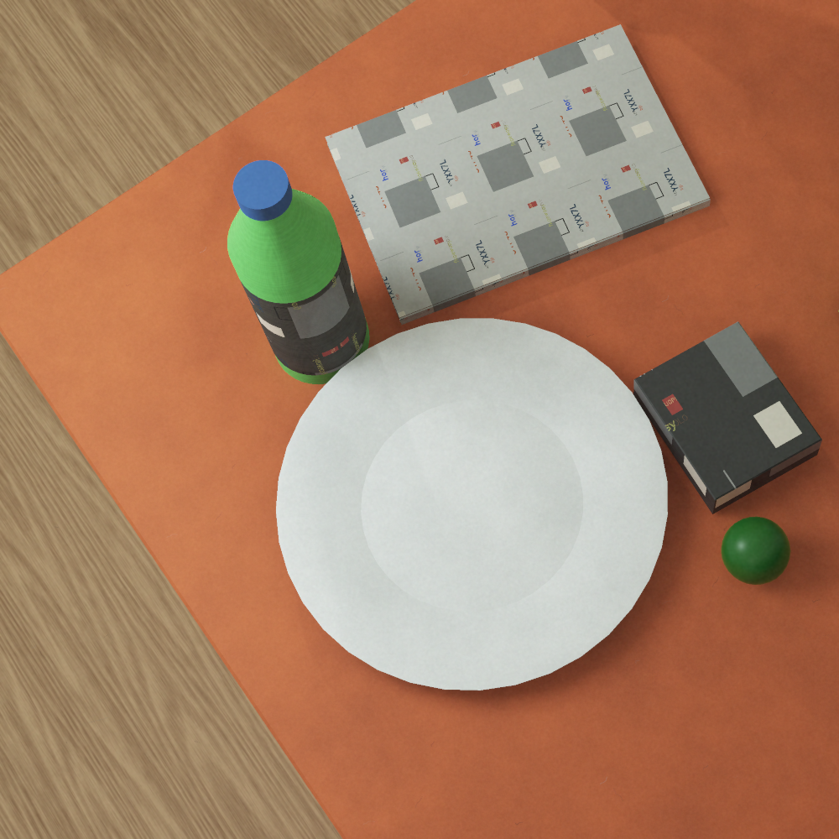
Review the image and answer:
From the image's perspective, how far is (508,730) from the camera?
962mm

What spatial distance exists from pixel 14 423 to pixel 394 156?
3.367ft

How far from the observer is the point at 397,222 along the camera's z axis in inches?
42.65

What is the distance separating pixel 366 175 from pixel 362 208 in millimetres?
25

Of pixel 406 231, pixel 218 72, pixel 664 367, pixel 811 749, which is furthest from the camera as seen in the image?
pixel 218 72

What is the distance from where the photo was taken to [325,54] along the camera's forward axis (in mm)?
2142

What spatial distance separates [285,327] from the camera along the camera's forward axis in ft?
3.207

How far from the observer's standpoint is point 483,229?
3.525 feet

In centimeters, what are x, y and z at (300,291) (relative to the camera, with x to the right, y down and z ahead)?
(-6.7, -7.2, 93.5)

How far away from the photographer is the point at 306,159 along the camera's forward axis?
1119mm

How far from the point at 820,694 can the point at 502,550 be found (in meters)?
0.203

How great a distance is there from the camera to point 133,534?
1925mm

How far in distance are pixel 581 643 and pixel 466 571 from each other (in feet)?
0.279

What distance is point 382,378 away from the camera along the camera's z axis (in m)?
1.039

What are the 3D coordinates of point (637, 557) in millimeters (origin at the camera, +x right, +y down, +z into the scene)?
(129, 82, 976)

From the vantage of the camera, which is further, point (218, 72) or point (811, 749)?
point (218, 72)

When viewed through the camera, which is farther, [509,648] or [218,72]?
[218,72]
